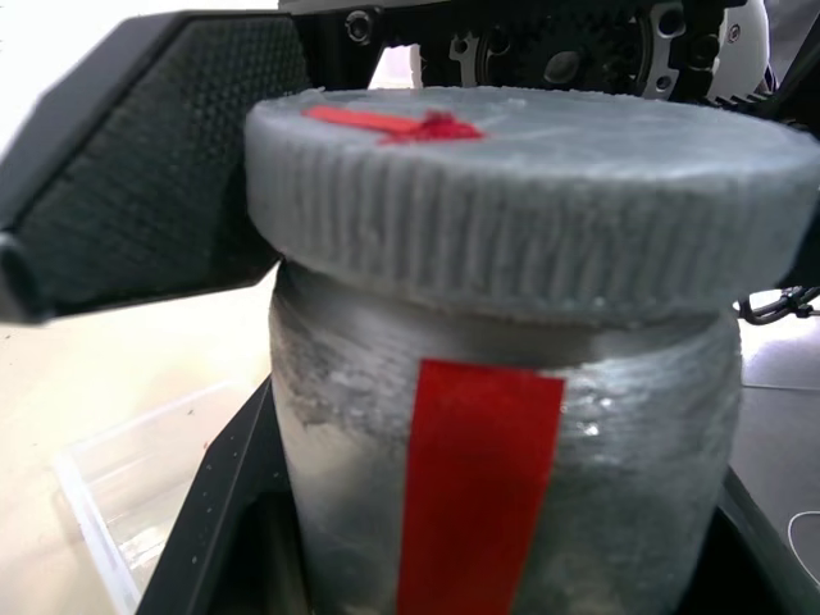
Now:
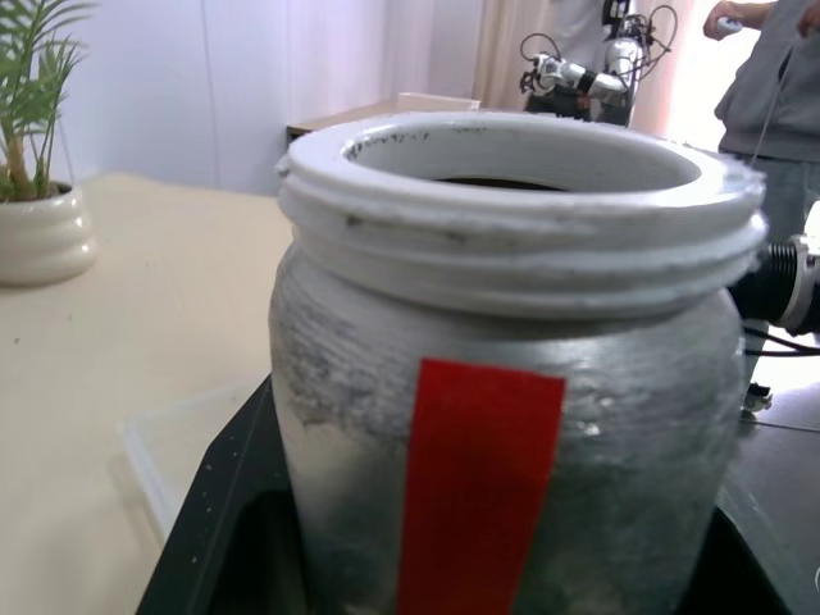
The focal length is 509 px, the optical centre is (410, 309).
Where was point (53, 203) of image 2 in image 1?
out of view
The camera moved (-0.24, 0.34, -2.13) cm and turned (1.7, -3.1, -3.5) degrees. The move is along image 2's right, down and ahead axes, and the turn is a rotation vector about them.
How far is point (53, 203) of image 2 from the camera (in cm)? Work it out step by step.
In image 1: out of view, so can't triangulate
Estimated depth: about 43.7 cm
